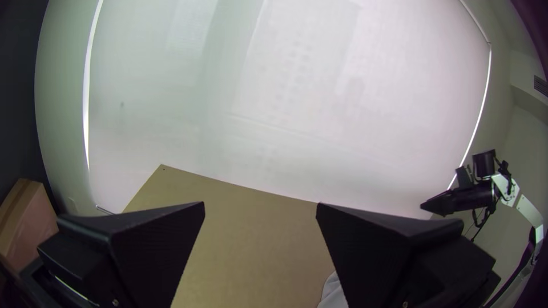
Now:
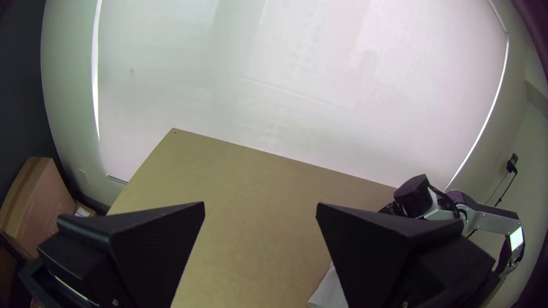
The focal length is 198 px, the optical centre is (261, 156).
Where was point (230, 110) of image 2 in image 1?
[218, 146]
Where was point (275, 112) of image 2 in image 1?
[263, 147]
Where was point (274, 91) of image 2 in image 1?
[261, 126]
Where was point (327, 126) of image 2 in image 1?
[315, 158]
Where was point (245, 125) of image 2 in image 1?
[233, 161]
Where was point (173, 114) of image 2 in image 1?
[161, 149]
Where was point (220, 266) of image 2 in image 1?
[212, 302]
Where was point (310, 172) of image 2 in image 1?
[300, 205]
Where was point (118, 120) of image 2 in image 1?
[108, 153]
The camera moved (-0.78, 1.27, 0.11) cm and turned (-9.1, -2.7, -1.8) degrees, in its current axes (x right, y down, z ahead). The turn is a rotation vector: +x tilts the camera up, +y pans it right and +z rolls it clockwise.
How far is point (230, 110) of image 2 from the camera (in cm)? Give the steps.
In image 1: (218, 146)
Lens distortion: small
Corrected for the turn = (218, 146) rotated by (9.1, 2.7, 1.8) degrees = (228, 113)
Shift in y = 113 - 110 = 3 px, too small to triangulate
Depth: about 60.0 cm
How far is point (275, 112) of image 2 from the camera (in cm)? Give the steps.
In image 1: (263, 147)
Lens distortion: small
Corrected for the turn = (263, 147) rotated by (9.1, 2.7, 1.8) degrees = (273, 115)
Shift in y = 115 - 112 = 3 px, too small to triangulate
Depth: about 60.1 cm
